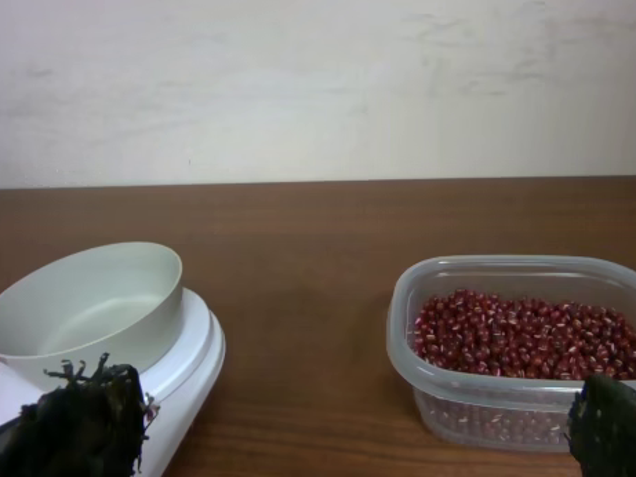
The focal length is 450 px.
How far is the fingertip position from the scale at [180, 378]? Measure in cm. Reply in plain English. It's 23.5 cm.
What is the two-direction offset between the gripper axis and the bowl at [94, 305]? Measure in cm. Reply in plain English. The gripper should go 20.6 cm left and 12.3 cm down.
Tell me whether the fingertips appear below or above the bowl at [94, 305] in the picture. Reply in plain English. The fingertips appear below the bowl at [94, 305] in the picture.
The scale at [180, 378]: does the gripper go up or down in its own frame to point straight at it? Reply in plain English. Move the gripper down.
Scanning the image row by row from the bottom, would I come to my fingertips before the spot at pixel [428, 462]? No.
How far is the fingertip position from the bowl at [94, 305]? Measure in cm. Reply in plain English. It's 31.9 cm.
